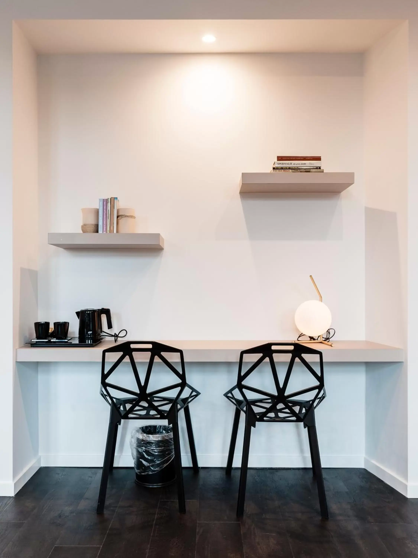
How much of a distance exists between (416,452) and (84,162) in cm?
264

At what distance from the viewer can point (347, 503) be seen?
2143mm

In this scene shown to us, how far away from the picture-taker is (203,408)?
104 inches

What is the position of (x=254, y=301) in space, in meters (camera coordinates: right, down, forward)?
(0.30, 0.14, 2.67)

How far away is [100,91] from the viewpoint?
2684 mm

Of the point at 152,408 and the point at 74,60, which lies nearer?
the point at 152,408

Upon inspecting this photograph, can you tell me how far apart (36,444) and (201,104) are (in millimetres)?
2445

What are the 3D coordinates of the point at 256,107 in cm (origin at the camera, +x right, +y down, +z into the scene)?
(32, -113, 268)

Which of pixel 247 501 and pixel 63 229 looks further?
pixel 63 229

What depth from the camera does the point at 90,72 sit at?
8.80 feet

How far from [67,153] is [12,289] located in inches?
38.9

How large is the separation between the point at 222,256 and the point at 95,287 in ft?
2.81

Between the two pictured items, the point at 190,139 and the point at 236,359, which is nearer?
the point at 236,359

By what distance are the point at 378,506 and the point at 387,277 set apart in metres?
1.24

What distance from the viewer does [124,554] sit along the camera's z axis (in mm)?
1728

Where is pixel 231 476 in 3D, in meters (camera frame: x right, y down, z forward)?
(0.13, 1.20, 2.47)

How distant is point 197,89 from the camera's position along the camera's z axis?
2680 mm

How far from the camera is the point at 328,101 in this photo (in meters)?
2.68

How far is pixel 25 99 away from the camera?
2463mm

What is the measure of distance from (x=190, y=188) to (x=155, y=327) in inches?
37.2

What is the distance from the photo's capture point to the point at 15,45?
2.32 meters
